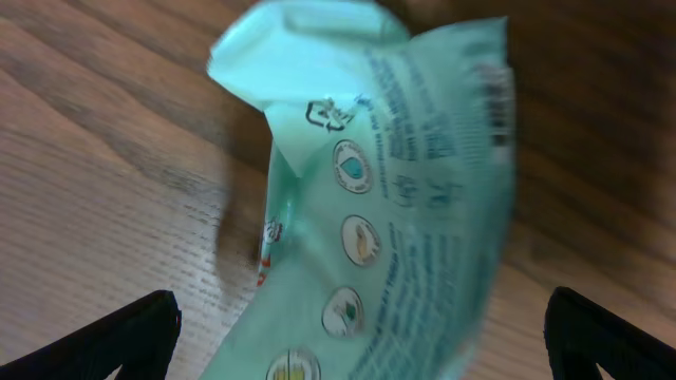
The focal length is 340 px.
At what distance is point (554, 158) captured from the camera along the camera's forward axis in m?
0.105

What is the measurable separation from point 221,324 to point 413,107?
0.326 feet

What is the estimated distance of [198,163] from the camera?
0.357ft

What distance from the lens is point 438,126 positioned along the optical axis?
63 mm

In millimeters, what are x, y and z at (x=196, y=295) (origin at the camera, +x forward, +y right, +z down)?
(117, -49, 36)

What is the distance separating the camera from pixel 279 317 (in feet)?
0.292

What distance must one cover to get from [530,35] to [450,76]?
0.049 metres

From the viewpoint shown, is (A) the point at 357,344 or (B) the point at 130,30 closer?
(A) the point at 357,344

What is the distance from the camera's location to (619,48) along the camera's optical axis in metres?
0.099

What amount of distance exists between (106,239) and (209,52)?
0.233 feet

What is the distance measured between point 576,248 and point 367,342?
79 mm

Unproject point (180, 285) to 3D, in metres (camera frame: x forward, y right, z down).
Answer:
(0.116, -0.055, 0.032)

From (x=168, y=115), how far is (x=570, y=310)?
12.3 cm

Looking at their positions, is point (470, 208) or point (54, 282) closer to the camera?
point (470, 208)

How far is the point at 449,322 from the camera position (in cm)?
7.3

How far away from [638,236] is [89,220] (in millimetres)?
180

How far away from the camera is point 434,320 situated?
7.3 centimetres

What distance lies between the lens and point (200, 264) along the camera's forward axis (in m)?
0.115

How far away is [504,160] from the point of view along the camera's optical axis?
7.5 cm

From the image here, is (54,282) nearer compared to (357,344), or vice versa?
(357,344)

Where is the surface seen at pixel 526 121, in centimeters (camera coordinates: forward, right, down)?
(10.3, 5.6, -2.1)
